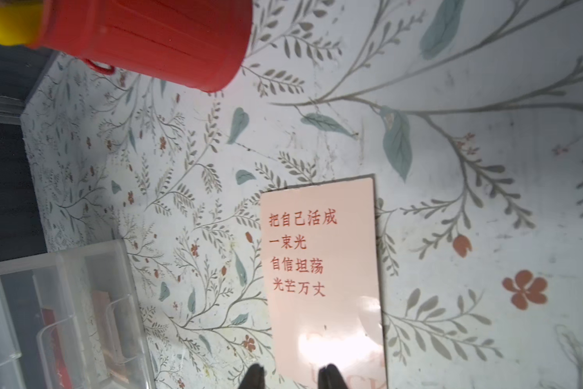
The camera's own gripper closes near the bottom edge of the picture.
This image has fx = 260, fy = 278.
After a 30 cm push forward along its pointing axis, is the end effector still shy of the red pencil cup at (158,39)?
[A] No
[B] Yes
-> A
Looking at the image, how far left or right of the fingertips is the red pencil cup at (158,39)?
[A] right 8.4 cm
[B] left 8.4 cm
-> B
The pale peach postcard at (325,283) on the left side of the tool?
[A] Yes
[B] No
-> B
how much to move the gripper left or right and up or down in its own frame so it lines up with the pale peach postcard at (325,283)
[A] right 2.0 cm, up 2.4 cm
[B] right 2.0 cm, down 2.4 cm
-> B
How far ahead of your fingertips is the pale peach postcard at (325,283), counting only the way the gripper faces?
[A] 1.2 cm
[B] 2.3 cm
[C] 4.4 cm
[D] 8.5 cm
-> D
